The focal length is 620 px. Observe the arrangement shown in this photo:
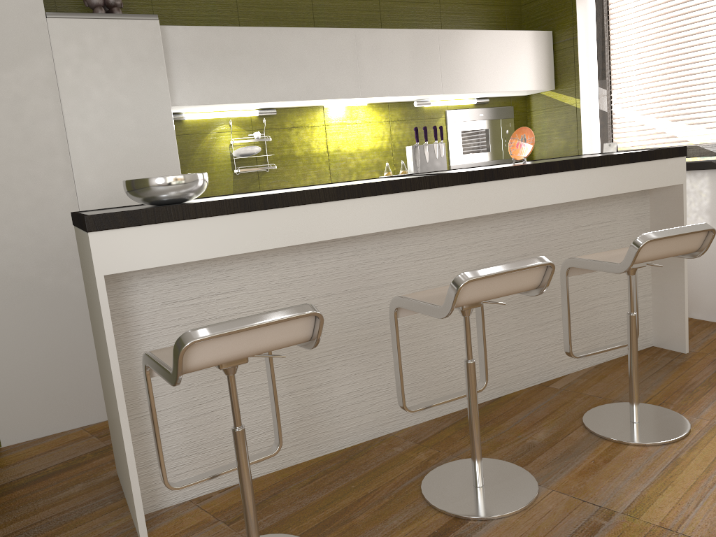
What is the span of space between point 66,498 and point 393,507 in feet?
4.40

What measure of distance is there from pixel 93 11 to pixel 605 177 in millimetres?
2772

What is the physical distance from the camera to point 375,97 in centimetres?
405

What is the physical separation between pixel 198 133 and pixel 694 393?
3087mm

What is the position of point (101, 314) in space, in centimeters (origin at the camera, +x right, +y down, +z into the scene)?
(-83, 15, 200)

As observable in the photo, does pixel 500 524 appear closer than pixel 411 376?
Yes

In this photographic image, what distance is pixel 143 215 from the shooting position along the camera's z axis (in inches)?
79.3

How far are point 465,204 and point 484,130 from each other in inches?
96.8

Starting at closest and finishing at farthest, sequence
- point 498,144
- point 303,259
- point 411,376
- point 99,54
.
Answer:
point 303,259
point 411,376
point 99,54
point 498,144

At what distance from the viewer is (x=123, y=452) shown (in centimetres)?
216

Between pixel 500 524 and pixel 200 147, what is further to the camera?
pixel 200 147

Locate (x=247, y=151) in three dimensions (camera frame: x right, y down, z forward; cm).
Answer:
(-69, -73, 387)

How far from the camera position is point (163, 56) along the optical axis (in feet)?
10.8

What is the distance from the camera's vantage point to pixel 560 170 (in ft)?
9.37

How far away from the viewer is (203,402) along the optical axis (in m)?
2.38

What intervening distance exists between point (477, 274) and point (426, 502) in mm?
891

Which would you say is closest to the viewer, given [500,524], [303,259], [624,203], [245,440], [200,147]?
[245,440]

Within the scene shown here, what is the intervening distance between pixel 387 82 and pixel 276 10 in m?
0.85

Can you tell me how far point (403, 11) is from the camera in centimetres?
446

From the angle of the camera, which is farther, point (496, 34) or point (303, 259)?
point (496, 34)

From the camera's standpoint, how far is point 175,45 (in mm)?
3426

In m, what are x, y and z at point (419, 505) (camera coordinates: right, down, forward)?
(0.22, 0.84, 2.19)

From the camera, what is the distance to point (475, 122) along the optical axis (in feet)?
15.9
